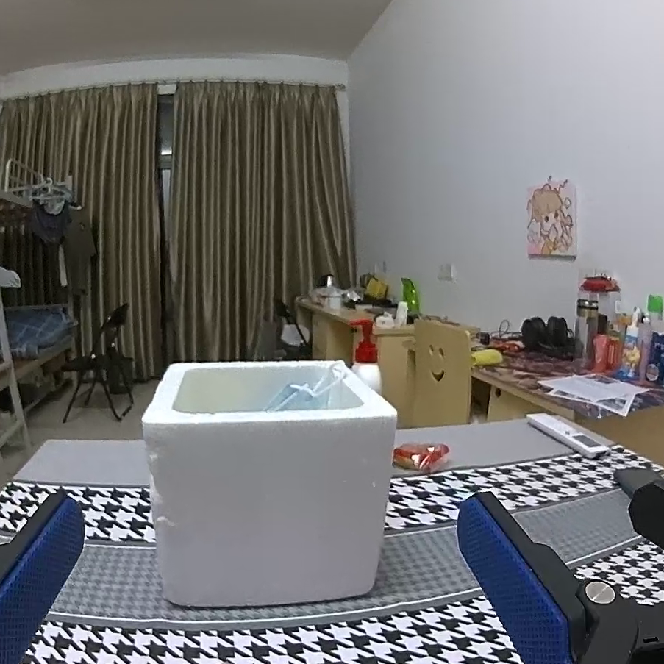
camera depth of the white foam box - 30.3 cm
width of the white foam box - 16.5 cm
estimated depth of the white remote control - 63.2 cm
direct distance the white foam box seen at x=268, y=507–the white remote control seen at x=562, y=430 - 58.5 cm
